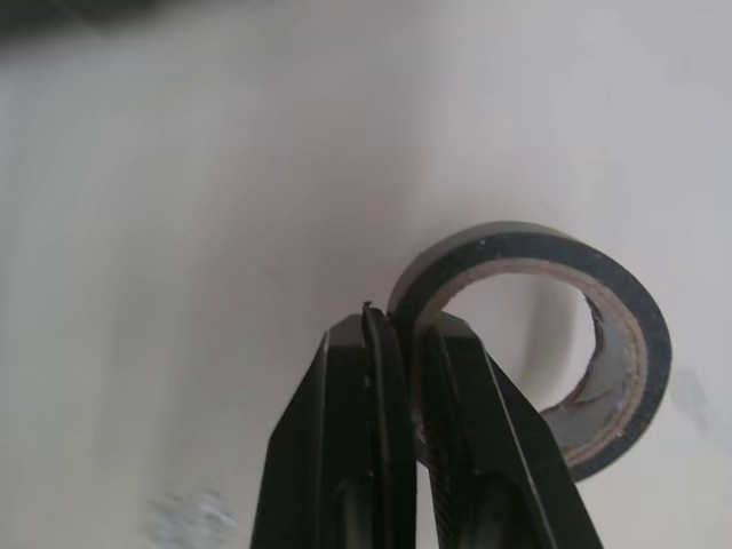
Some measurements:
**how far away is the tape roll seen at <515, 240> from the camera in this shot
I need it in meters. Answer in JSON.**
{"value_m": 0.083}

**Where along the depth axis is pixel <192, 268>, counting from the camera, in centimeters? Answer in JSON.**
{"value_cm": 11.8}

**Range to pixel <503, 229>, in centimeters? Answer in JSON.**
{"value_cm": 8.6}

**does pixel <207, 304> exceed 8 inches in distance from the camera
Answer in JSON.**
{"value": false}

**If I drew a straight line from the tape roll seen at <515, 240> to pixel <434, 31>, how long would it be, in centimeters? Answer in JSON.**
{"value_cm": 6.4}

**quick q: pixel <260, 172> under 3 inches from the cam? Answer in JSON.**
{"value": false}

